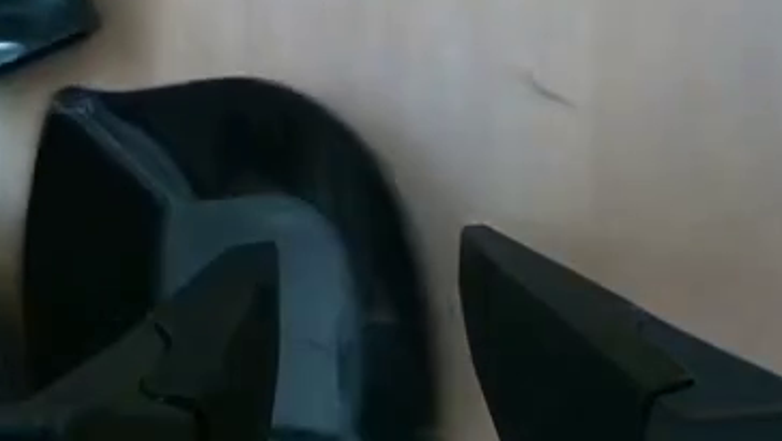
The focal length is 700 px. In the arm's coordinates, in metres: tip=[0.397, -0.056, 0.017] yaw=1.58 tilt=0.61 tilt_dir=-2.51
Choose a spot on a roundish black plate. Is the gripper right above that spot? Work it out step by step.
Roundish black plate: at (314, 201)
Where the gripper would land: (396, 247)
Error right in the picture ~ -0.015 m
Error up in the picture ~ 0.008 m
Picture right, in the arm's axes = (cos(yaw), sin(yaw)) = (cos(1.58), sin(1.58)) = (-0.009, 1.000)
Picture up, in the arm's axes = (-sin(yaw), cos(yaw)) = (-1.000, -0.009)
Move = error right * picture right + error up * picture up = -0.015 * (-0.009, 1.000) + 0.008 * (-1.000, -0.009) = (-0.008, -0.015) m
New position = tip + move = (0.397, -0.056) + (-0.008, -0.015) = (0.389, -0.071) m
Length of the move = sqrt((-0.008)**2 + (-0.015)**2) = 0.017 m
Lined up (within 0.02 m)? 0.017 < 0.02, so yes
